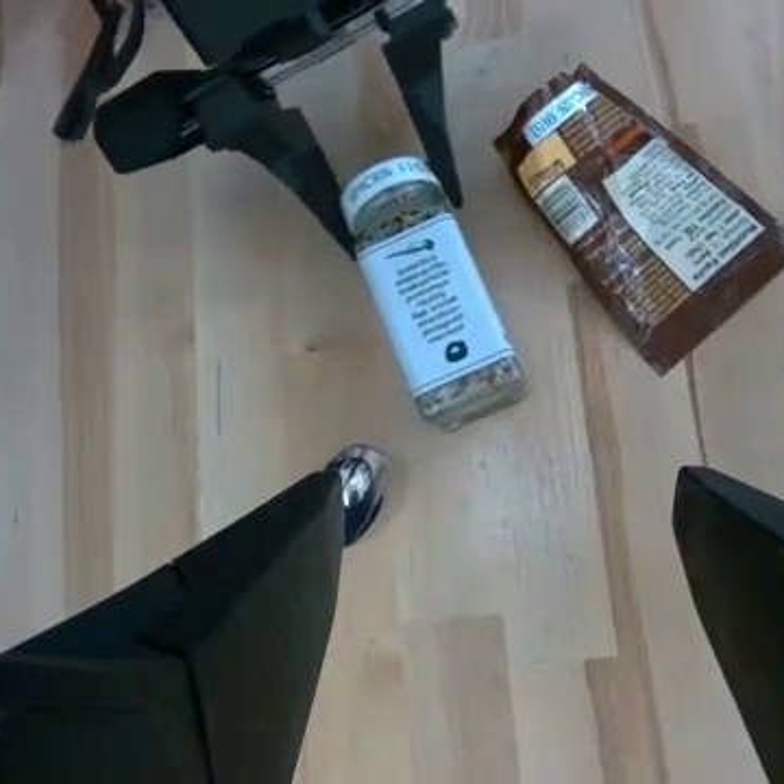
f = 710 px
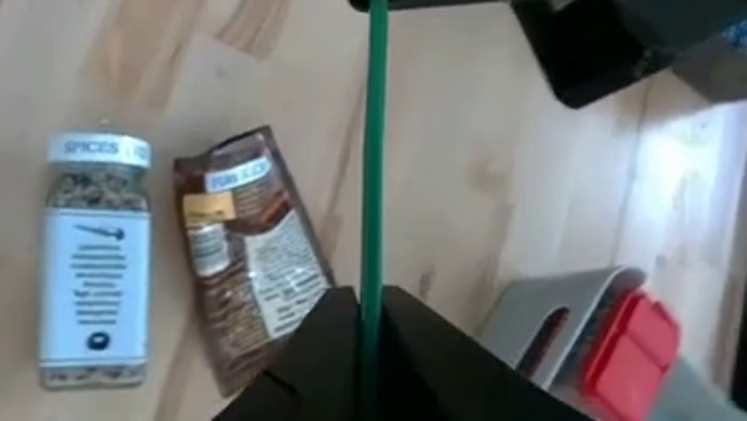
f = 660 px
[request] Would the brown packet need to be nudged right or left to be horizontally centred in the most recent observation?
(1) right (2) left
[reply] 1
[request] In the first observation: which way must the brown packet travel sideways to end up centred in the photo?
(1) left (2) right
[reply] 1
